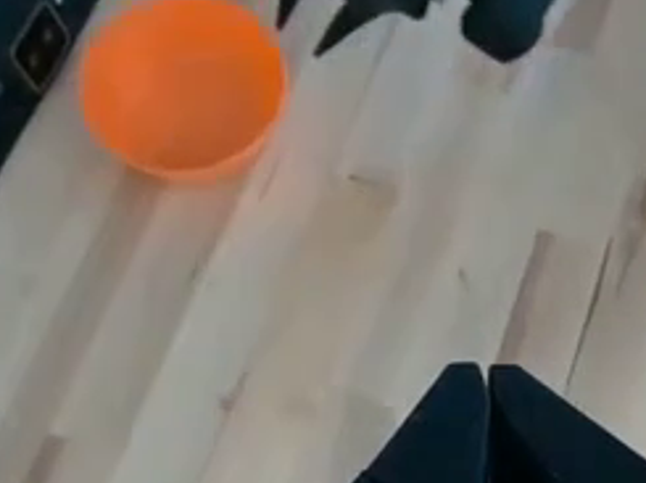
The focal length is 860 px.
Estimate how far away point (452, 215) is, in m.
0.532
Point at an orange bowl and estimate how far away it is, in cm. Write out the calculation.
Position in the image: (183, 62)
Endpoints: (80, 87), (286, 87)
Span in pixels = 286 - 80 = 206 px
True span ≈ 11.7 cm
Depth = focal length × true span / span in pixels = 860 × 11.7 / 206 = 48.8 cm
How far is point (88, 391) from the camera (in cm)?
47.9
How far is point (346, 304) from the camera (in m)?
0.508
